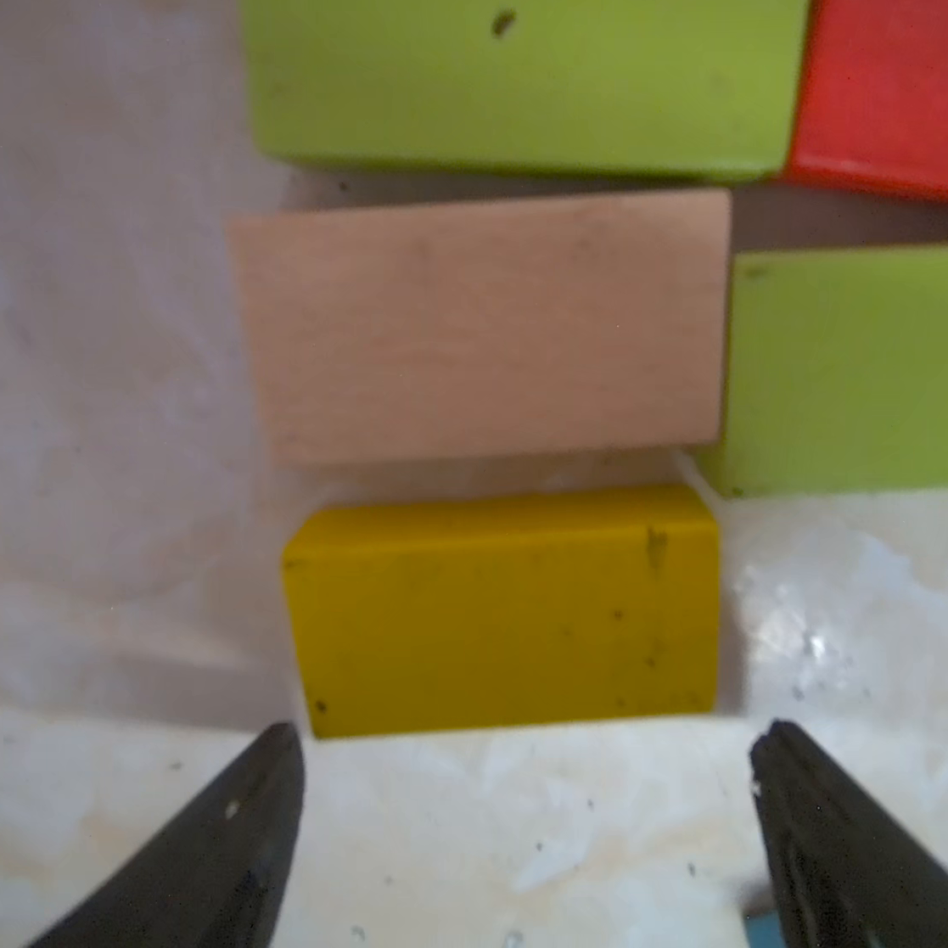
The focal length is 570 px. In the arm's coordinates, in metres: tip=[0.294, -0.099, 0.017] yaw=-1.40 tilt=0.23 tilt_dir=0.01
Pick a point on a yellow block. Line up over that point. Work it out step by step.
Yellow block: pixel (502, 608)
Going straight down, the gripper lands at: (526, 719)
Gap right in the image ~ -0.004 m
Gap up in the image ~ 0.030 m
Image right, in the arm's axes = (cos(yaw), sin(yaw)) = (cos(-1.40), sin(-1.40)) = (0.170, -0.985)
Image up, in the arm's axes = (-sin(yaw), cos(yaw)) = (0.985, 0.170)
Move = gap right * image right + gap up * image up = -0.004 * (0.170, -0.985) + 0.030 * (0.985, 0.170) = (0.029, 0.009) m
Target = tip + move = (0.294, -0.099) + (0.029, 0.009) = (0.323, -0.090) m
Distance to move = sqrt(0.029**2 + 0.009**2) = 0.030 m
Lined up before moving (within 0.02 m)? 0.030 >= 0.02, so no
